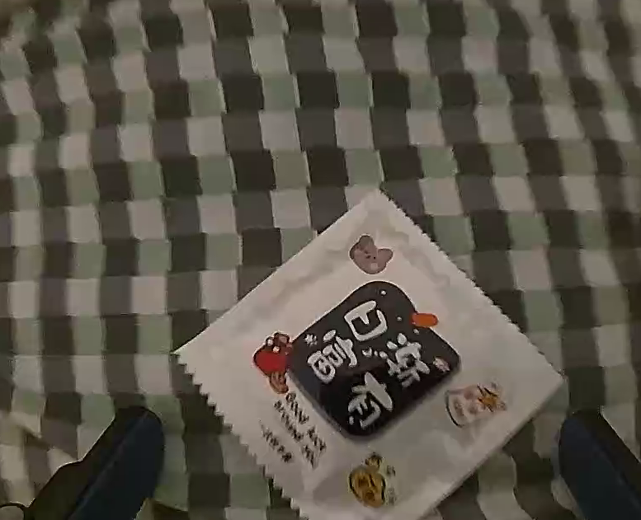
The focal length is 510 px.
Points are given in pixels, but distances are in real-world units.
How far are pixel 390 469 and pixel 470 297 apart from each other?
0.042 meters

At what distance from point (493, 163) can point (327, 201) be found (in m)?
0.041

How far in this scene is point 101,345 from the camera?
11.3cm

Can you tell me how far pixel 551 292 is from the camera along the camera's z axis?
10.9 centimetres

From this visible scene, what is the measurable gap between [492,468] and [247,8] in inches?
4.96

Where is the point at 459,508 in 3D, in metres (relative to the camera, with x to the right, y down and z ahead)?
(0.029, 0.054, 0.099)

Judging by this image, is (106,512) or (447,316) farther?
(447,316)

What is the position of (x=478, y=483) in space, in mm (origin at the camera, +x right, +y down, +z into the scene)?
(34, 49, 99)

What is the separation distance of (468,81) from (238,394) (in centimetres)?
9.3

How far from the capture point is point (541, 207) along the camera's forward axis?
11.3 cm

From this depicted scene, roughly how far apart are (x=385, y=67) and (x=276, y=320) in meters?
0.067

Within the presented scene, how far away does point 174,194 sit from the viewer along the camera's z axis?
0.118 metres

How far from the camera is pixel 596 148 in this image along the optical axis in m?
0.115

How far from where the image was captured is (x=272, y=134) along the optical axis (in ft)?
0.390

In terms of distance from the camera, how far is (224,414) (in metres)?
0.107

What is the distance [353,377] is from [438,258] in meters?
0.033

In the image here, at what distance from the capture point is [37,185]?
12.1 cm

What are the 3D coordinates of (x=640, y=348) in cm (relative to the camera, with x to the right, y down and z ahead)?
(7.7, 2.1, 10.4)

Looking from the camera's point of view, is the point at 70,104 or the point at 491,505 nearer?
the point at 491,505

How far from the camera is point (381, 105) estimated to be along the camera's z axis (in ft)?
0.391
